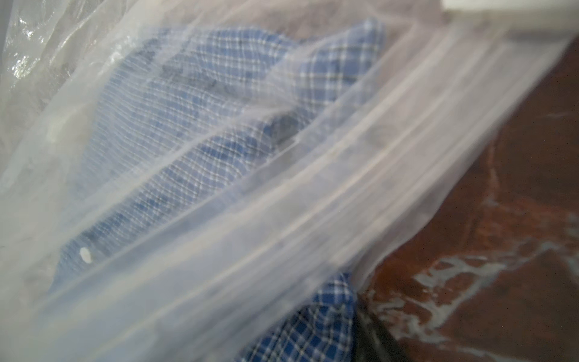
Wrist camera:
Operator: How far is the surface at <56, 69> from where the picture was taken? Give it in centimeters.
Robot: 23 centimeters
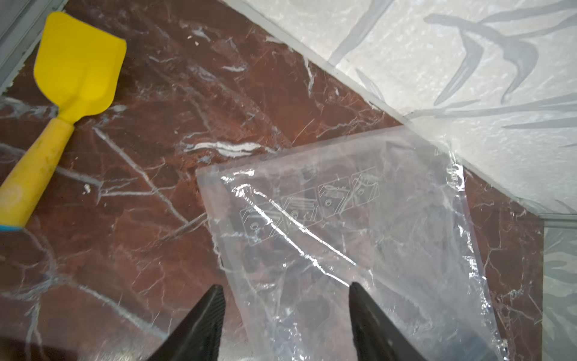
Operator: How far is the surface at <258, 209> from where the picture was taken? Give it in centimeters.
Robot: 28 centimeters
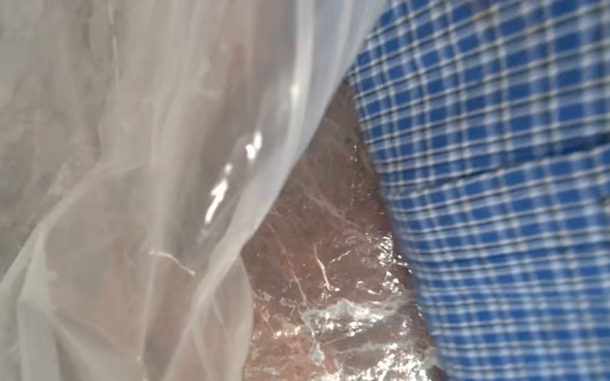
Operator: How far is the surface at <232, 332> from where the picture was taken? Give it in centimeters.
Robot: 15 centimeters
